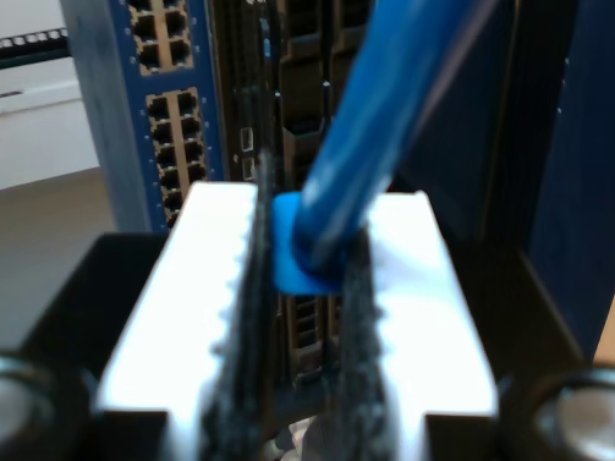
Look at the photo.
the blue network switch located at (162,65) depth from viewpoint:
0.372 m
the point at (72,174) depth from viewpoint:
3.602 m
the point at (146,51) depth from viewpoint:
0.365 m
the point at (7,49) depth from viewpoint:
1.059 m
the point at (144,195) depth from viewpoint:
0.411 m
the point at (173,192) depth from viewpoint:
0.416 m
